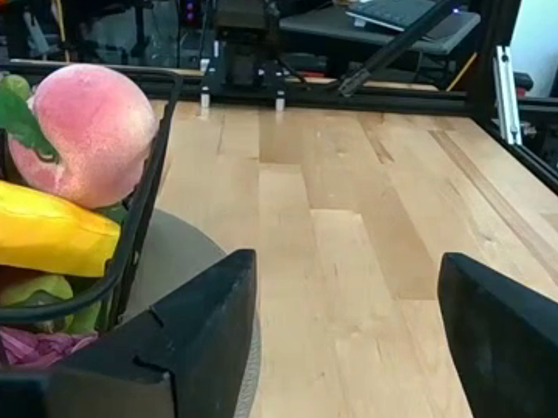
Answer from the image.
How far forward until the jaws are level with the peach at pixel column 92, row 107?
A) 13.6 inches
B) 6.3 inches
B
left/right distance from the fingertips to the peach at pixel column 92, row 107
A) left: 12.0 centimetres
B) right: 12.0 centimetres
A
